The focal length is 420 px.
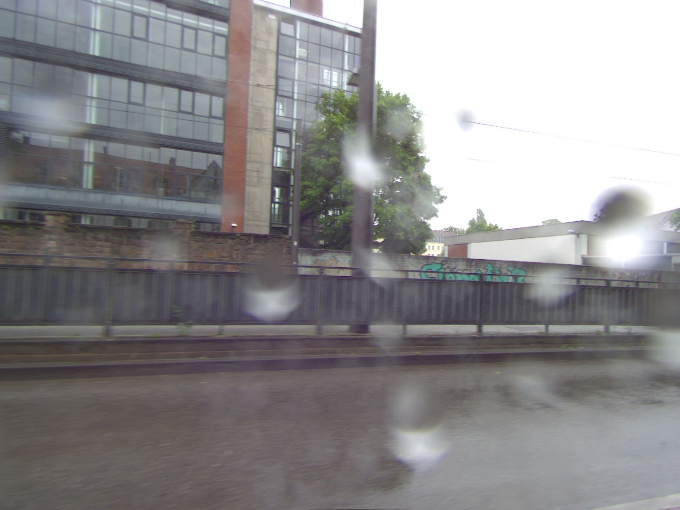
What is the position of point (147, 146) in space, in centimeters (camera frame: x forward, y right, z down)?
(2408, -1080, -587)

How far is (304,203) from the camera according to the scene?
24527mm

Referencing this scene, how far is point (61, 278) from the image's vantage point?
18.1 feet

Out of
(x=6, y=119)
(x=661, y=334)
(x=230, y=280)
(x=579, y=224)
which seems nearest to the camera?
(x=230, y=280)

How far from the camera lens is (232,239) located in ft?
49.3

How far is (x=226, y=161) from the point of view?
74.7 ft

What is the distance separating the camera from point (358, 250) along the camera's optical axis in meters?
6.72

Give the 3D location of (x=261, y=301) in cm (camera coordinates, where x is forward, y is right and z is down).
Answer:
(617, -115, 66)

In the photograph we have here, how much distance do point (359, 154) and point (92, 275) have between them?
415cm

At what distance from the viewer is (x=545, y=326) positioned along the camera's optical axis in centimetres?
736

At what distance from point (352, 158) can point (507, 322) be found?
151 inches

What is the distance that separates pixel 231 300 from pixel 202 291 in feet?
1.37

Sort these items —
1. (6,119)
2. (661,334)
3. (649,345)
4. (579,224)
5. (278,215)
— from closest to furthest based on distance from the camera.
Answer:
1. (649,345)
2. (661,334)
3. (6,119)
4. (579,224)
5. (278,215)

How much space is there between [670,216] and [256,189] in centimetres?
4990

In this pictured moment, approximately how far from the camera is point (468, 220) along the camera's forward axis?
194 feet

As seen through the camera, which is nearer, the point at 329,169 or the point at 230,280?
the point at 230,280

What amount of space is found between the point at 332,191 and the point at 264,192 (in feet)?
14.2

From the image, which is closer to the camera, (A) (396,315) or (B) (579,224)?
(A) (396,315)

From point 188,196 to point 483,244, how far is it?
2386cm

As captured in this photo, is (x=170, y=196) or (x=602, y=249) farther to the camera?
(x=602, y=249)

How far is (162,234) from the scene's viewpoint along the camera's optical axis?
1453 cm

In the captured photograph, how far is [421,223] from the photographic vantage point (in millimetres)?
23511

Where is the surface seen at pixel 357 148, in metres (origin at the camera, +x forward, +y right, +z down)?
(6.74, 0.29, -1.65)
